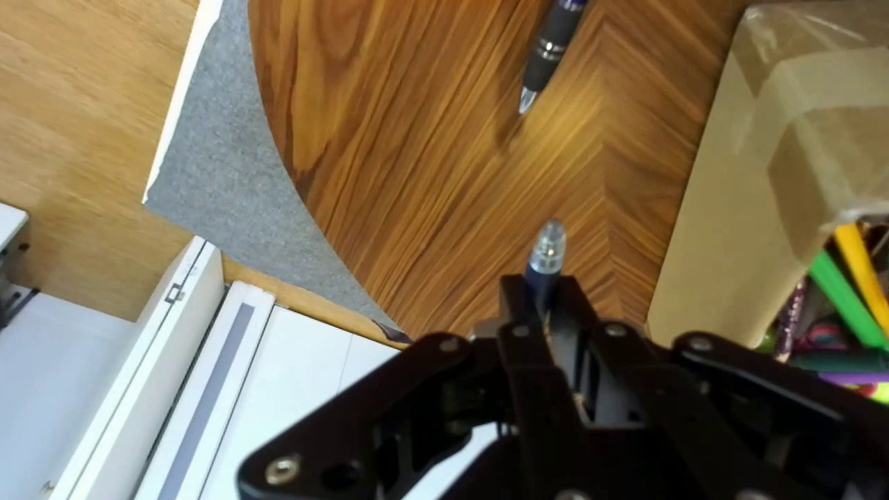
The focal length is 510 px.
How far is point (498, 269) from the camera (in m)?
0.33
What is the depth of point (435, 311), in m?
0.38
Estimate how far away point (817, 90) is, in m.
0.16
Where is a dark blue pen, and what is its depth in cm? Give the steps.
Pixel: (547, 252)
Opposite edges: (527, 262), (560, 273)
Size in the image = √((560 - 527)² + (273 - 262)²) = 35 px
True size ≈ 1.0 cm
Depth = focal length · true size / size in the image = 510 · 1.0 / 35 = 14.6 cm
